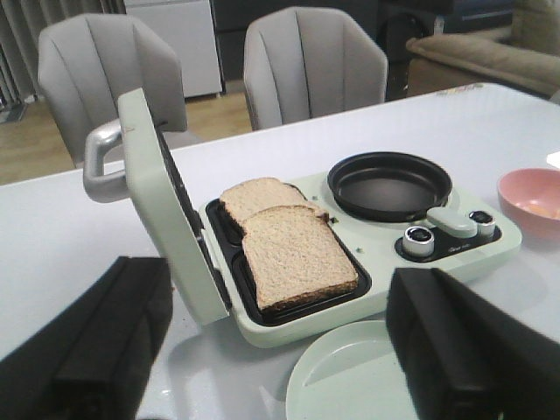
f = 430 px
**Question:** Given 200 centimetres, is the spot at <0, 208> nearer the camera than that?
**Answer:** Yes

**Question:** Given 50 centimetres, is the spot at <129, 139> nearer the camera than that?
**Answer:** Yes

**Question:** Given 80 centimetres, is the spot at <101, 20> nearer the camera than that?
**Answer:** No

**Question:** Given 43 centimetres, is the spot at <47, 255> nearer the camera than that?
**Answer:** No

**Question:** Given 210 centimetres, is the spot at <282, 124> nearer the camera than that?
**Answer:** Yes

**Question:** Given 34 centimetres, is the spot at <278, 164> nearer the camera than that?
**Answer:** No

